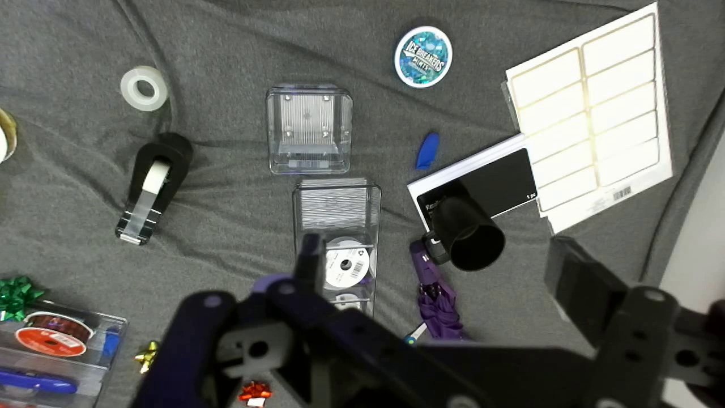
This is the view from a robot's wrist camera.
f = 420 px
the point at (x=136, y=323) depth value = 734 mm
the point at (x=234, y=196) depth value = 638 mm
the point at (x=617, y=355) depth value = 85 mm
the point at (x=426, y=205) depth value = 683 mm
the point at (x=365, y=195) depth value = 667 mm
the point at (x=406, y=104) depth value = 606 mm
